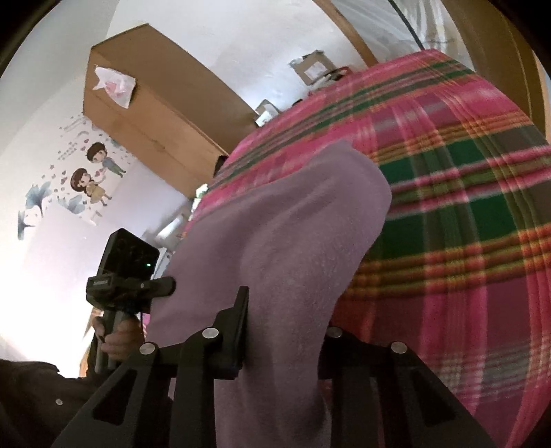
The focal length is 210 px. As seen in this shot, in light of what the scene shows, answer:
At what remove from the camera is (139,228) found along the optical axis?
5.144 ft

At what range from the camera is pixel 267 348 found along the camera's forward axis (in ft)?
0.272

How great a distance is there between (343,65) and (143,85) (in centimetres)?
125.3

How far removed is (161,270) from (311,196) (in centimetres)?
134.9

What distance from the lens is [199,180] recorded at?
5.296ft

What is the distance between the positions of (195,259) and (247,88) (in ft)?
5.432

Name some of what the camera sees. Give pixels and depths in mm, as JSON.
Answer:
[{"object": "brown wooden wardrobe", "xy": [155, 114], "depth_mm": 1066}]

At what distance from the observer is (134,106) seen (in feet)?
3.321

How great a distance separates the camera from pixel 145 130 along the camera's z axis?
3.971 ft

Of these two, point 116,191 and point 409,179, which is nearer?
point 409,179

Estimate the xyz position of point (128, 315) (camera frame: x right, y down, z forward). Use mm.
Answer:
(-189, 101, 214)

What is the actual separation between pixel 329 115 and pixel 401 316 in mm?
386

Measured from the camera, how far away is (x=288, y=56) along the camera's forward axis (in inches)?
40.67

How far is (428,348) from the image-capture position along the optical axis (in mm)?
92

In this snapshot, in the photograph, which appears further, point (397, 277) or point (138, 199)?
point (138, 199)

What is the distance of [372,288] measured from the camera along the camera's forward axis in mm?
144

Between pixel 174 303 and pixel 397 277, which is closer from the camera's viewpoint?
pixel 397 277

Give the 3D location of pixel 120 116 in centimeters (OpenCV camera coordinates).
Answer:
(-117.5, -91.6, 110.2)
